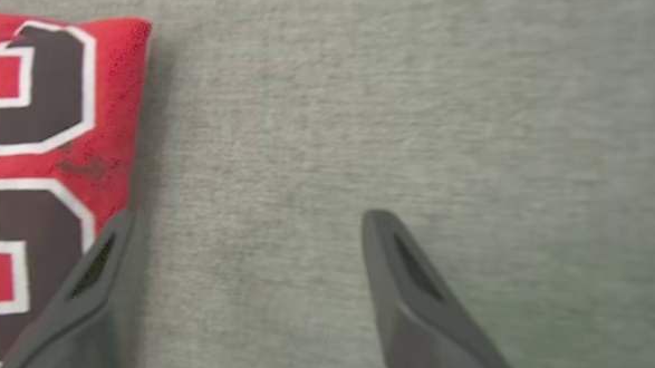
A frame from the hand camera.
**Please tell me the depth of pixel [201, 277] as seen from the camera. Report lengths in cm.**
~13.6cm.

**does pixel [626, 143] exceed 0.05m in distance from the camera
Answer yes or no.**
Yes.

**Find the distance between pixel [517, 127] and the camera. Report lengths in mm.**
~129mm.

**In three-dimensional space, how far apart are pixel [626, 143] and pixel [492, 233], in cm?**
~3.4cm.

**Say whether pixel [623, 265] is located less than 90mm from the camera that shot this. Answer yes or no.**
No.

